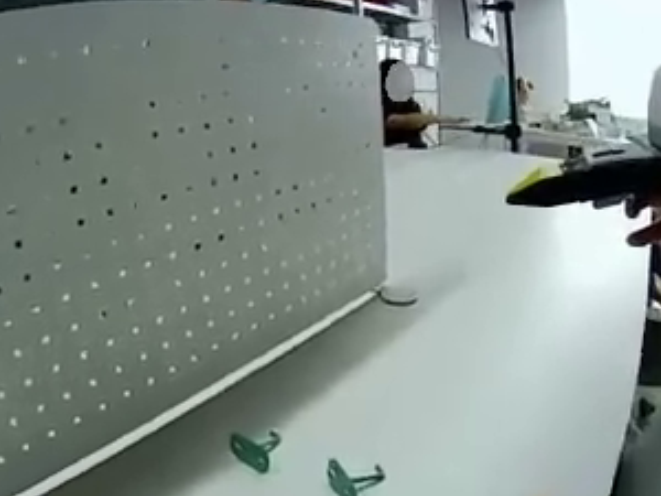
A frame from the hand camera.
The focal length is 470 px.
distance camera to the spot at pixel 397,382 ... 0.450 meters.
closer: the spot at pixel 93,283 or the white counter at 516,349 ... The spot at pixel 93,283.
camera range to the spot at pixel 571,124 ... 3.260 meters.
camera-to-spot at pixel 261,276 distance ... 0.468 meters.
d(the spot at pixel 256,338, the white counter at 516,349) ... 0.289 meters.
the spot at pixel 424,375 range from camera ... 0.457 meters.
